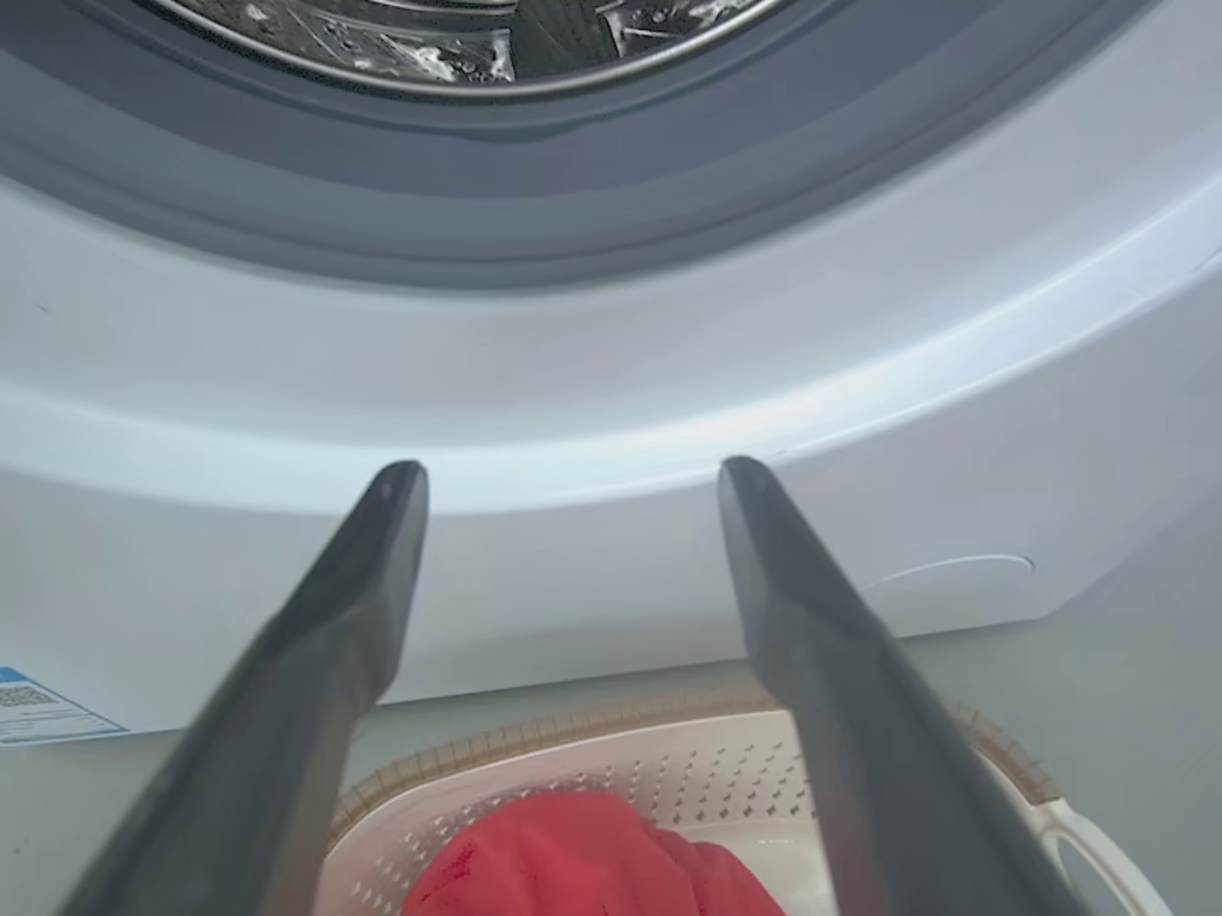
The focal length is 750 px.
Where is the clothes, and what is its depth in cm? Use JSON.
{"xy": [592, 897], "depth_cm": 28.0}
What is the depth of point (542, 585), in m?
0.32
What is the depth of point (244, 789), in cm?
6.5
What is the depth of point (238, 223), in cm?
18.4
